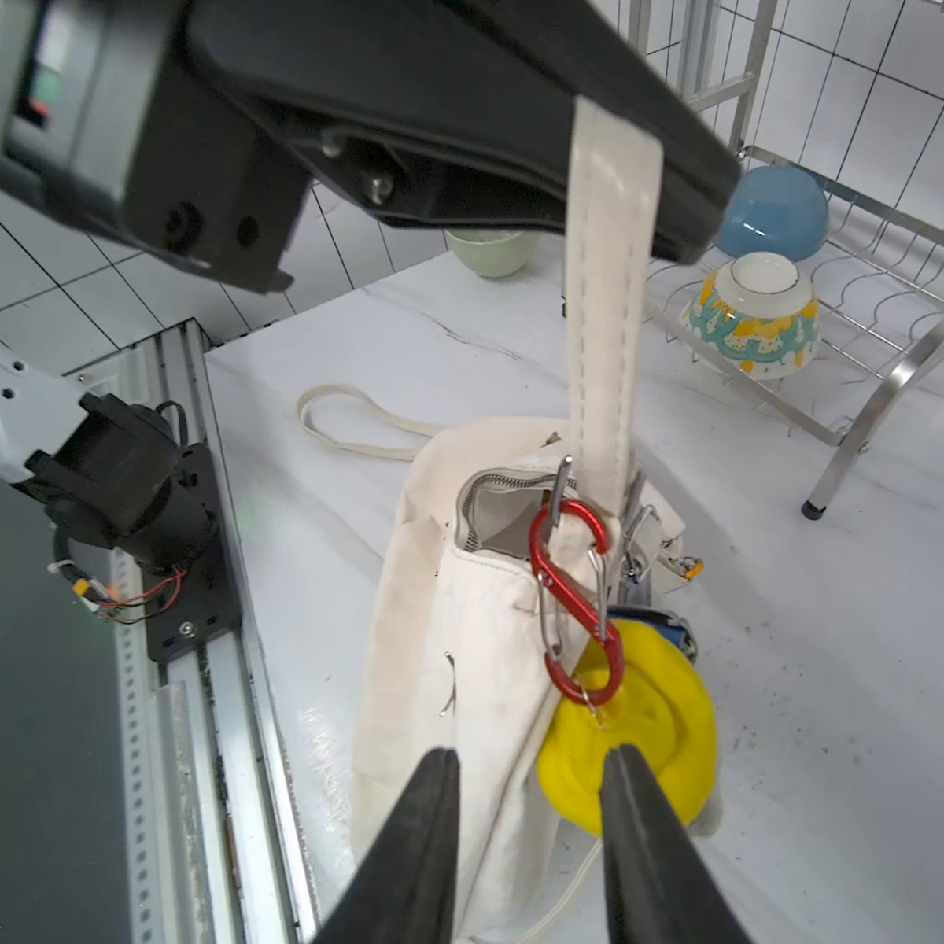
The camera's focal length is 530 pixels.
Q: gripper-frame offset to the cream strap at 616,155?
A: right 12 mm, up 92 mm, forward 24 mm
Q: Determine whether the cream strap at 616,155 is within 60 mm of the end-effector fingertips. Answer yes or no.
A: no
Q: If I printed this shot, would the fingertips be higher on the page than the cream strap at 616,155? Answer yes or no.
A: no
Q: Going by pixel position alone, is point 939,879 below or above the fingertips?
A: below
